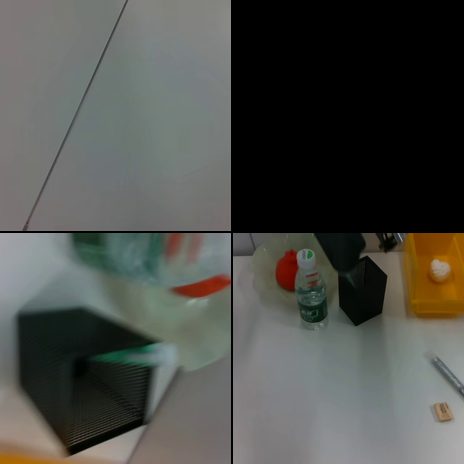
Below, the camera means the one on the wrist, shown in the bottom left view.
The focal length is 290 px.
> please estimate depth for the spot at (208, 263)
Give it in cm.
Depth: 14.6 cm.
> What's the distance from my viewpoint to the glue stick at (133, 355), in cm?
Roughly 20.9 cm from the viewpoint.
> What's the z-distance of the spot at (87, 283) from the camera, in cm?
Approximately 28.1 cm.
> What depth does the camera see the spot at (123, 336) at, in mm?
Estimated at 215 mm.
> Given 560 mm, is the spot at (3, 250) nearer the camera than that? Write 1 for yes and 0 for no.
1
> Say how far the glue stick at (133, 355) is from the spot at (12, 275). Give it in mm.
They're about 121 mm apart.
